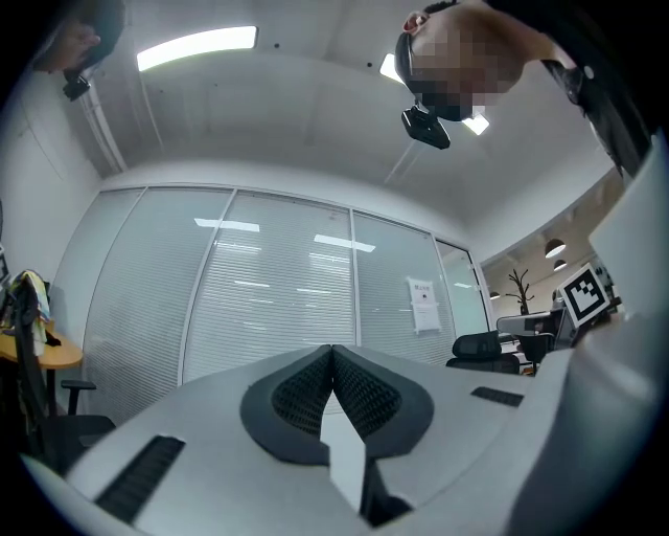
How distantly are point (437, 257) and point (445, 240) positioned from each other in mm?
448

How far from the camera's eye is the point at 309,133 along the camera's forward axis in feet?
5.629

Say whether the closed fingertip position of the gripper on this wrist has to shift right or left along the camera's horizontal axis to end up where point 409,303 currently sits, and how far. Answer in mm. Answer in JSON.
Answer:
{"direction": "right", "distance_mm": 643}

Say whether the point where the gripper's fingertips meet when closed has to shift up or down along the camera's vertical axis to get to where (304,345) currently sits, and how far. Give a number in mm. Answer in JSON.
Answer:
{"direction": "down", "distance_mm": 411}

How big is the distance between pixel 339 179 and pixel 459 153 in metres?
2.024

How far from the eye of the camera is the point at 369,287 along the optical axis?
1.179m

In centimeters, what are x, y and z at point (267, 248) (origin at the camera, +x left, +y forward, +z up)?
(46.1, 107.6, 14.4)

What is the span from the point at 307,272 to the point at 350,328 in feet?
1.569

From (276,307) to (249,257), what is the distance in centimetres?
39.8

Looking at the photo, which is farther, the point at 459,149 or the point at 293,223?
the point at 459,149

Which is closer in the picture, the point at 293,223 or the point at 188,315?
the point at 188,315

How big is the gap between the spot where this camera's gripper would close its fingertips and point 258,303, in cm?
93.9

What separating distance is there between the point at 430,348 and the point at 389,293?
59.5 centimetres

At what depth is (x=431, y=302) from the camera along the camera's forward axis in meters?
1.306

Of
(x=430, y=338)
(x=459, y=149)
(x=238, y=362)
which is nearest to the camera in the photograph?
(x=238, y=362)

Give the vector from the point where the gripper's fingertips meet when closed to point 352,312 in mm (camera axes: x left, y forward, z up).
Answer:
(-138, 951, -249)

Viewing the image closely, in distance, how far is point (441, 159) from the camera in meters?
1.860

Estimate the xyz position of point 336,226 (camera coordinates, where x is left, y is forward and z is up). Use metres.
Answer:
(-0.038, 1.337, 0.365)

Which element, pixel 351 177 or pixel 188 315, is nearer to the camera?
pixel 188 315

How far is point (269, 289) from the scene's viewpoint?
0.966 m

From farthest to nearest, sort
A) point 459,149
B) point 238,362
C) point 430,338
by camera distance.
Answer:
point 459,149 → point 430,338 → point 238,362

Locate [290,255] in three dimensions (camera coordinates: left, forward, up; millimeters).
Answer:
(297, 1102, 92)

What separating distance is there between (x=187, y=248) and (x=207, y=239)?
162 mm

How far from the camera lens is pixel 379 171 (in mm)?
1998

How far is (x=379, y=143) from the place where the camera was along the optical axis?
181.3cm

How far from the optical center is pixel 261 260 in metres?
1.030

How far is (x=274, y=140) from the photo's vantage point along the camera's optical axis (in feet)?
5.451
